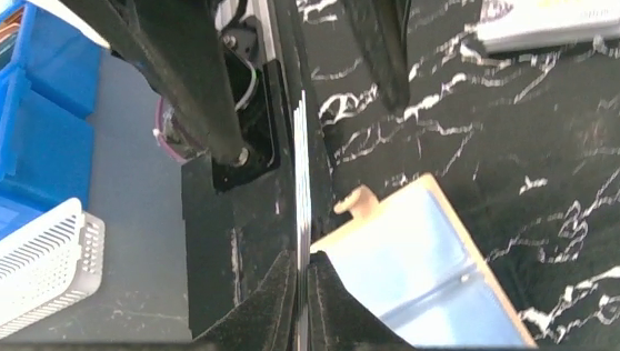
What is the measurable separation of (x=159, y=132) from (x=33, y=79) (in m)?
0.173

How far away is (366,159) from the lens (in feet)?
1.220

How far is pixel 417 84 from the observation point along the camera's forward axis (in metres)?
0.376

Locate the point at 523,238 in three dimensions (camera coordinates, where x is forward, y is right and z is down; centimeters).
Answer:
(28.6, 12.8, 3.8)

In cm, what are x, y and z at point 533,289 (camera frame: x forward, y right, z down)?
(27.1, 12.7, 6.5)

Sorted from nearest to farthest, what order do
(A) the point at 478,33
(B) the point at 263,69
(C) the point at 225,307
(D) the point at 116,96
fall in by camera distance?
(A) the point at 478,33, (C) the point at 225,307, (B) the point at 263,69, (D) the point at 116,96

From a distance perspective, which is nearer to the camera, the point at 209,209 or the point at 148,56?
the point at 148,56

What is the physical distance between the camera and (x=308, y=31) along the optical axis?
1.546ft

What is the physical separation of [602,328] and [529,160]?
0.107 m

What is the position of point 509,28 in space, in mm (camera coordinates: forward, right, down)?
(329, 134, -99)

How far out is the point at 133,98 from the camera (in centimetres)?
59.8

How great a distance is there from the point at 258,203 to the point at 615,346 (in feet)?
0.896

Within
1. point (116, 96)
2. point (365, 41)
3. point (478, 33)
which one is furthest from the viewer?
point (116, 96)

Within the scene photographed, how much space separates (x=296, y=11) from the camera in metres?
0.495

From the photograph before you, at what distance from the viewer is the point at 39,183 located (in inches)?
19.88

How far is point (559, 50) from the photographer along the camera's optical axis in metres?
0.324

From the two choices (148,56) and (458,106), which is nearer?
(148,56)

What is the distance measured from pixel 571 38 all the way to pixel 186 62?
262mm

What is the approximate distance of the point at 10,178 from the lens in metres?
0.477

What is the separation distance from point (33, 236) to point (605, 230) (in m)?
0.538

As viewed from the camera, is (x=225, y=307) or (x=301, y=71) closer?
(x=225, y=307)

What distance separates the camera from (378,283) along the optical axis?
31.3cm

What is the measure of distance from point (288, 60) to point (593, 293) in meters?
0.326
